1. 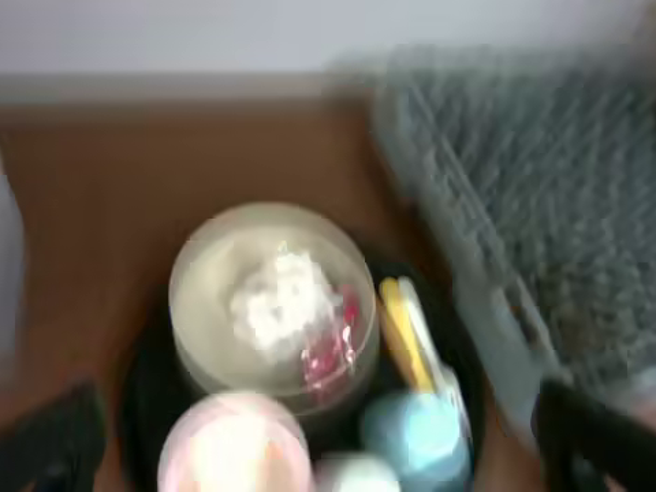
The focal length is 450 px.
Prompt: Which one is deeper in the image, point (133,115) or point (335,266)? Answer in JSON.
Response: {"value": "point (133,115)"}

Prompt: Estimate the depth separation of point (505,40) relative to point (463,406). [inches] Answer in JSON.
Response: {"value_in": 8.8}

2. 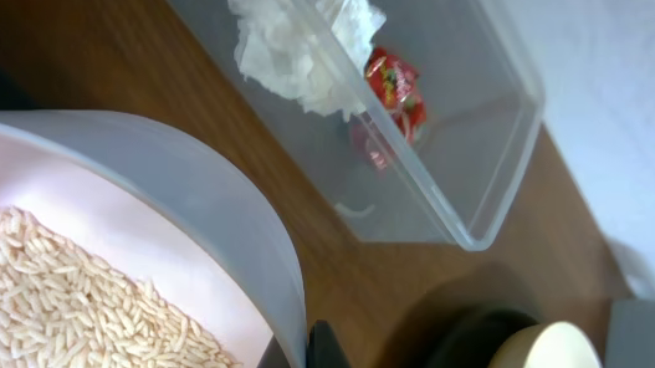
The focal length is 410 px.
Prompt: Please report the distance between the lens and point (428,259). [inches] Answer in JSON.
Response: {"value_in": 14.4}

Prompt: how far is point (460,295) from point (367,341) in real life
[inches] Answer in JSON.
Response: {"value_in": 5.1}

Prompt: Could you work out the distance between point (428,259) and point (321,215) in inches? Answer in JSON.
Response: {"value_in": 5.0}

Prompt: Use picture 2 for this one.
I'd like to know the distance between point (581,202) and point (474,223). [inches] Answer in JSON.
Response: {"value_in": 18.8}

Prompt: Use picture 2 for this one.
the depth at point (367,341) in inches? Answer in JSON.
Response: {"value_in": 11.9}

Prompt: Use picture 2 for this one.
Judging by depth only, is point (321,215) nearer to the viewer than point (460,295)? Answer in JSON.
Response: {"value": true}

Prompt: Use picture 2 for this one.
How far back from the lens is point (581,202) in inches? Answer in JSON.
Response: {"value_in": 24.8}

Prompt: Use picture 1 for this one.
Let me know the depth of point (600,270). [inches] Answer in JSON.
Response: {"value_in": 22.9}

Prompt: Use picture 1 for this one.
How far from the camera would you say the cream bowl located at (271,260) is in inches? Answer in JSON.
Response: {"value_in": 19.4}

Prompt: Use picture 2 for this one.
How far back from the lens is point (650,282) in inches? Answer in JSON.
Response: {"value_in": 26.8}

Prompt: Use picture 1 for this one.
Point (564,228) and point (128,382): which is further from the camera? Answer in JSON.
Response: {"value": "point (564,228)"}

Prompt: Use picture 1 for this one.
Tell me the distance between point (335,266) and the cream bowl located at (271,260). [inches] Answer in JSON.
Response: {"value_in": 2.8}

